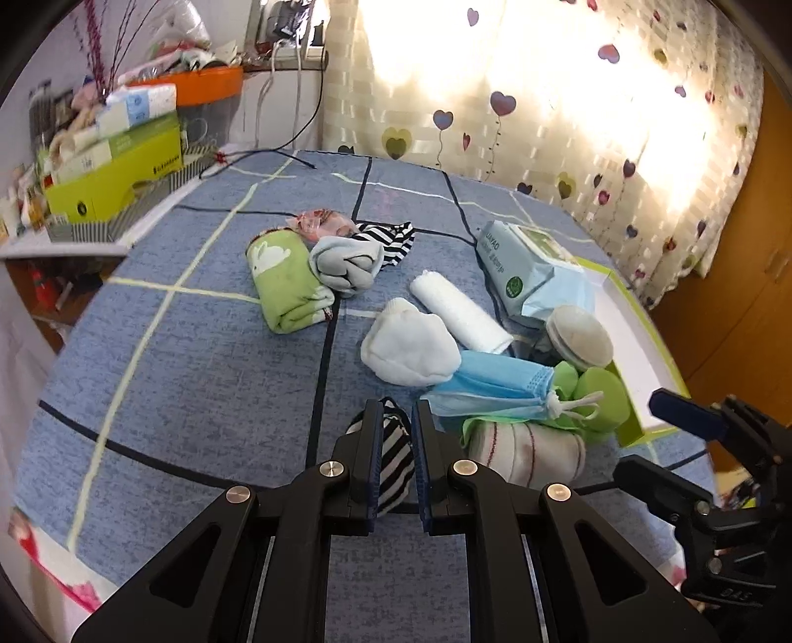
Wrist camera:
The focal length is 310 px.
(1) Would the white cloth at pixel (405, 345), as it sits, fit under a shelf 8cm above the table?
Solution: yes
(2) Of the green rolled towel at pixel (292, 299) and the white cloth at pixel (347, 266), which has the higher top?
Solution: white cloth
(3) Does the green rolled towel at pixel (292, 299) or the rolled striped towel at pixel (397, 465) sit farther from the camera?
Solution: green rolled towel
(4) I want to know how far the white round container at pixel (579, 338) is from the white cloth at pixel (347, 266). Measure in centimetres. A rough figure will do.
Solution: 20
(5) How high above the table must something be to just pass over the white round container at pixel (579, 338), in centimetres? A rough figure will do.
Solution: 6
